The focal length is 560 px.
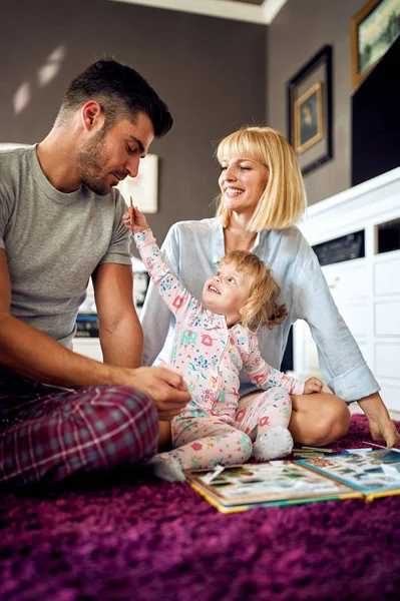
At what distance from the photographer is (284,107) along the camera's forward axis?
4.17 meters

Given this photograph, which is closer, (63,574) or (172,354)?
(63,574)

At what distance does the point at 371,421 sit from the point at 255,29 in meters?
3.80

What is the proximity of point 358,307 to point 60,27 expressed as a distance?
2.98 metres

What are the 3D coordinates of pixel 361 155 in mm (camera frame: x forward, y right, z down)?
(2938, 845, -758)

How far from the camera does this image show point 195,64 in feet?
14.0

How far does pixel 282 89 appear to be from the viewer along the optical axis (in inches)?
165

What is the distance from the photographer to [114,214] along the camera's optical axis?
1.40 m

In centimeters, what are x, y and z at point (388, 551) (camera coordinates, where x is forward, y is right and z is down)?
(74, 25, 33)

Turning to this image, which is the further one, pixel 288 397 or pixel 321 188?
pixel 321 188

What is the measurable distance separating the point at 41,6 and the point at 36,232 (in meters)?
3.44

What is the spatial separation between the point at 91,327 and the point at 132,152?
7.26 feet

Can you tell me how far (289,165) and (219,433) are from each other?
2.87 feet

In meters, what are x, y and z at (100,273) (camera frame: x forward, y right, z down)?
(1.38, -0.24, -0.07)

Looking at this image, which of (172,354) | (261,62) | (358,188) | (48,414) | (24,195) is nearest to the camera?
(48,414)

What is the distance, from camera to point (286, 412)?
1379 millimetres

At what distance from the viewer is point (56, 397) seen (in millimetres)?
1094

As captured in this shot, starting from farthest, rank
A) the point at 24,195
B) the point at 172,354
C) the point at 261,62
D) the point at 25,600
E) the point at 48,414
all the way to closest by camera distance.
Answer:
1. the point at 261,62
2. the point at 172,354
3. the point at 24,195
4. the point at 48,414
5. the point at 25,600

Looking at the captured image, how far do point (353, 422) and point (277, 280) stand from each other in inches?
22.4

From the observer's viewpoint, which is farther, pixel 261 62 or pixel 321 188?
pixel 261 62

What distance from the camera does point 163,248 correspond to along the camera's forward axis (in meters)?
1.70

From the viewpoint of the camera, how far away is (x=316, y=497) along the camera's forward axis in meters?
0.94

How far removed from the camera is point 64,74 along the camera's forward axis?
4.02 metres
